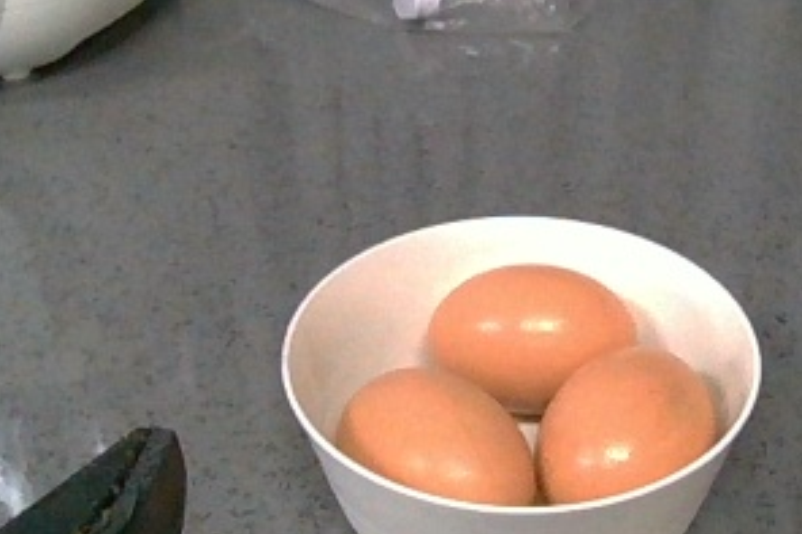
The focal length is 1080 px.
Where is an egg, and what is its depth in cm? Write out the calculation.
Location: (632, 418)
Opposite edges: (537, 442), (711, 398)
Apparent size = √((711 − 537)² + (442 − 398)²) = 179 px
Physical size ≈ 4.4 cm
Depth = focal length × physical size / apparent size = 1080 × 4.4 / 179 = 26.5 cm
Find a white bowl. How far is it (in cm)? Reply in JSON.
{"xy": [356, 329], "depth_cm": 29.5}
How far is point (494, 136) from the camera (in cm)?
48.1
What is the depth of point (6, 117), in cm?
48.4
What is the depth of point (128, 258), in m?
0.389
